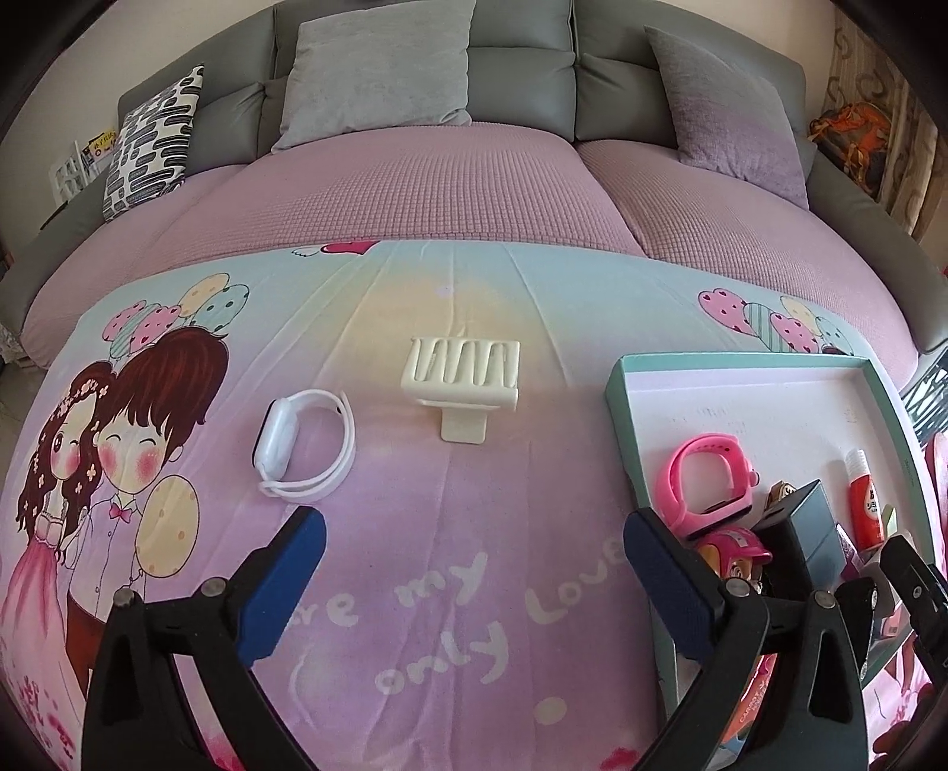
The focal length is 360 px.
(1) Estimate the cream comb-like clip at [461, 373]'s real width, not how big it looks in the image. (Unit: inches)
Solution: 1.9 in
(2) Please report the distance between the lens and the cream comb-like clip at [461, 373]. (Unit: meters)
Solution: 0.153 m
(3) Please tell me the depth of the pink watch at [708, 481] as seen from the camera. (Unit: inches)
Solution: 6.4 in
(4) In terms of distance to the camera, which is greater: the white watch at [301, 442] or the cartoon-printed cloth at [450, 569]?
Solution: The white watch
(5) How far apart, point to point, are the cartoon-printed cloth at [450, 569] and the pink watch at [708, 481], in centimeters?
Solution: 14.1 cm
